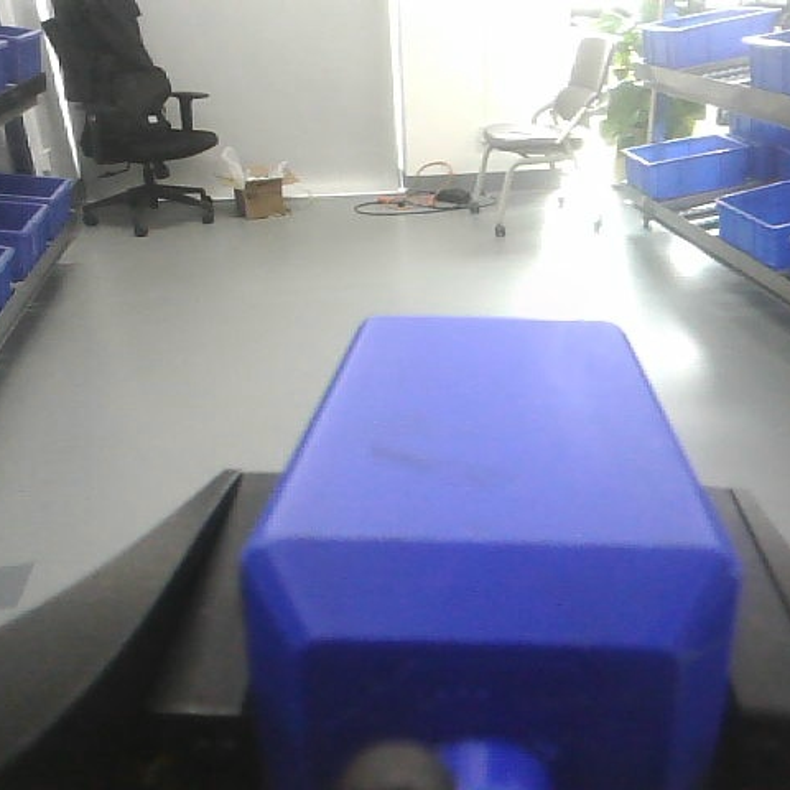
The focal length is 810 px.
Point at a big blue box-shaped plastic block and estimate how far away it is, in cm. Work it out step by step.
Pixel: (491, 555)
Edges: (244, 553), (733, 553)
Size in the image = 733 - 244 = 489 px
Actual size: about 4.3 cm
Depth = focal length * actual size / size in the image = 810 * 4.3 / 489 = 7.1 cm
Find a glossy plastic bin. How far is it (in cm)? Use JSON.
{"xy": [748, 214], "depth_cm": 267.5}
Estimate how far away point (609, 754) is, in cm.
6.8
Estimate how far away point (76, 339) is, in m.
2.73
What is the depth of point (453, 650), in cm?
6.5
